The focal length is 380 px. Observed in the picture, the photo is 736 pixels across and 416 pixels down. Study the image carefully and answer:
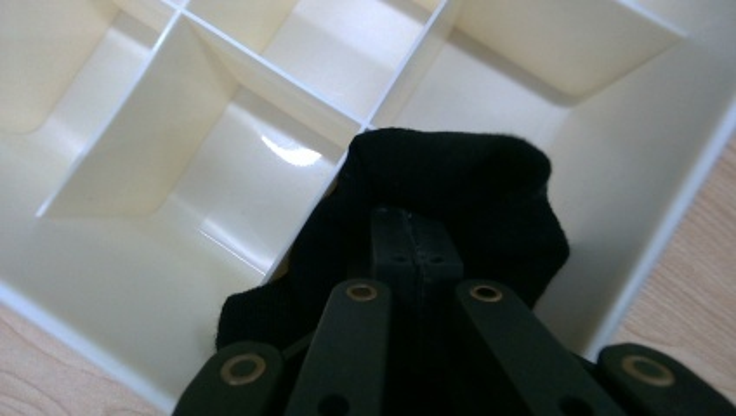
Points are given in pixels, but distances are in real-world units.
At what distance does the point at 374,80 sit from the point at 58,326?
119mm

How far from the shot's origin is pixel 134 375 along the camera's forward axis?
63 mm

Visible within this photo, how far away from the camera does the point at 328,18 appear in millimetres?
146

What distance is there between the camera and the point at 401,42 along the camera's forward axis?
0.476 ft

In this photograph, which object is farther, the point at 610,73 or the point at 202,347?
the point at 610,73

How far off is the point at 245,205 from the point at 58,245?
2.39 inches

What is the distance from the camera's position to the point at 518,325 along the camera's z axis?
0.06m

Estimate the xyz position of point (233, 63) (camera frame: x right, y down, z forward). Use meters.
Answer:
(-0.042, -0.045, 0.117)

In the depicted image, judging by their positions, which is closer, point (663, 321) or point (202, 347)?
point (202, 347)

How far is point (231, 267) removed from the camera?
0.450ft

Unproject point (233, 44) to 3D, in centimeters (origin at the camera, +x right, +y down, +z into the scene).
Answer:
(-3.4, -4.2, 9.6)

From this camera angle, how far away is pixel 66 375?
14.0 cm

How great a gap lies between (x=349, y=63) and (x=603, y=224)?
0.10m

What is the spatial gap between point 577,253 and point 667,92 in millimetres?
48

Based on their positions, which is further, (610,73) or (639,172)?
(610,73)

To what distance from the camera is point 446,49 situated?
5.67 inches

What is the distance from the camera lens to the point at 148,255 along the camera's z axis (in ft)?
0.37
